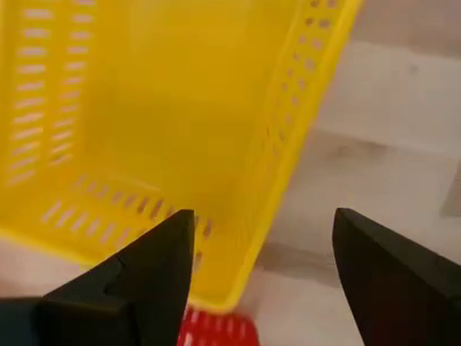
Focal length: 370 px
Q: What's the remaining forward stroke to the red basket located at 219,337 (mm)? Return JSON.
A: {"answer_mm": 69}
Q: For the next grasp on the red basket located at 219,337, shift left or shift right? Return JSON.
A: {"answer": "left"}
